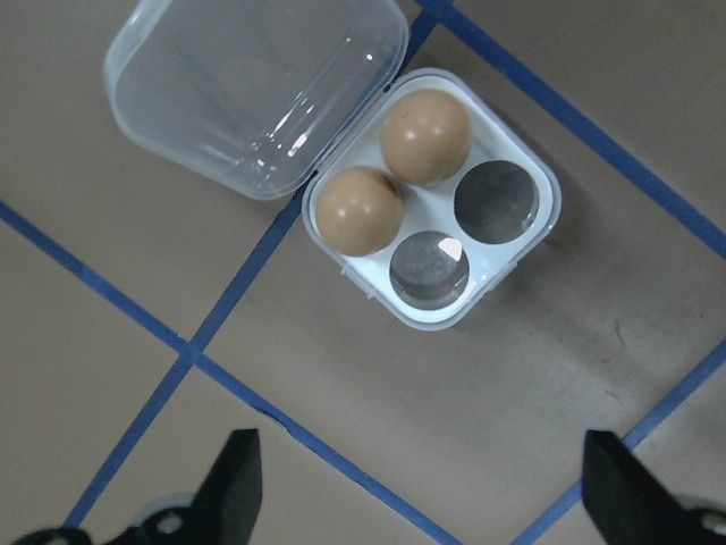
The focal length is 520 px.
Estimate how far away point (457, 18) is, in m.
0.266
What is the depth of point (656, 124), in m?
0.268
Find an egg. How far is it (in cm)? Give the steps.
Location: (359, 209)
Endpoints: (318, 231), (398, 191)
Size in the image = √((398 − 318)² + (231 − 191)²) = 89 px
Actual size ≈ 4.1 cm
Depth = focal length × actual size / size in the image = 520 × 4.1 / 89 = 24.0 cm
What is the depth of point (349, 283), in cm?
30.5
